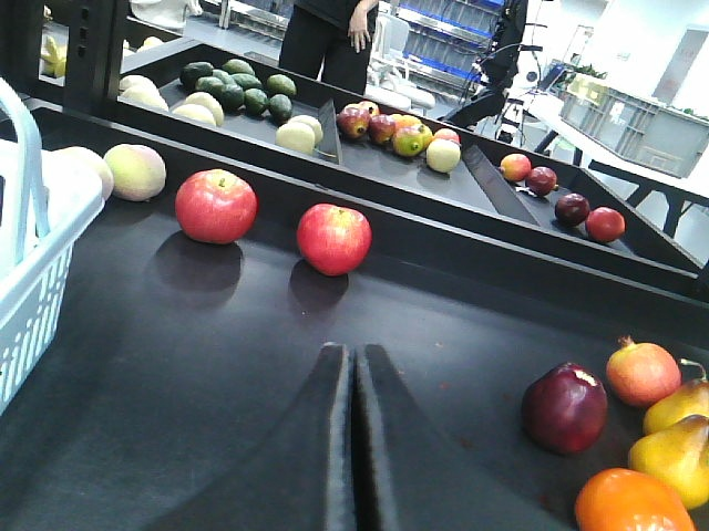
Q: Sweeping your eyes across from the left edge, would the handle be seen after or before the midpoint?
A: before
Q: To push the handle off the nearer of the photo's left and right edges, which side of it do I poke, left or right?
A: right
